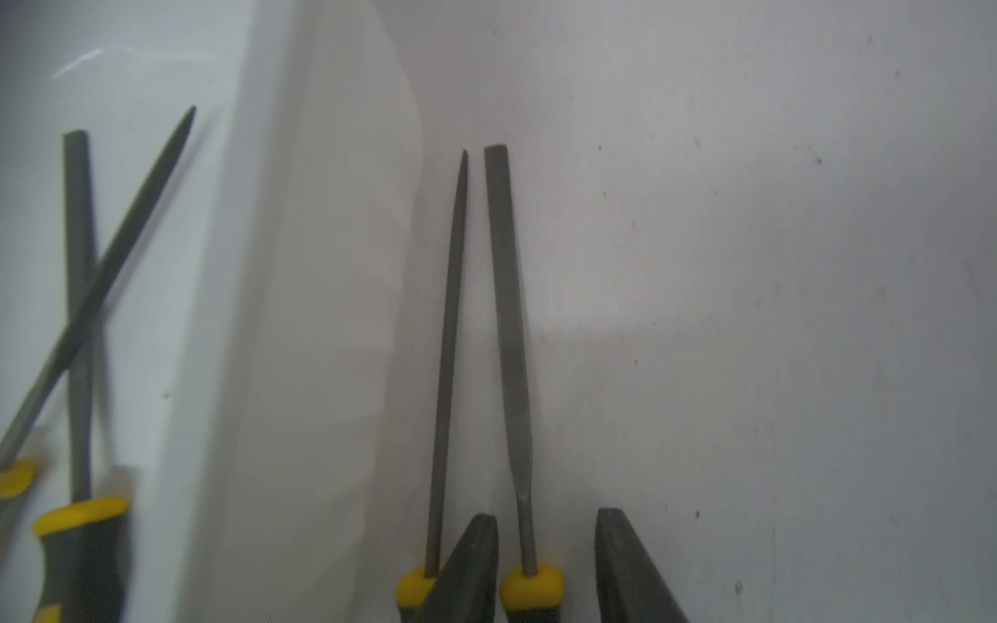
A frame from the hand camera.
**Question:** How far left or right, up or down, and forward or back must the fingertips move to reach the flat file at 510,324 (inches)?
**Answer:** Left: 0.3 inches / up: 1.6 inches / forward: 1.3 inches.

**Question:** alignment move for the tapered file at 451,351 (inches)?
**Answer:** Left: 1.0 inches / up: 1.3 inches.

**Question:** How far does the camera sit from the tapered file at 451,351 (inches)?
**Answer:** 4.2 inches.

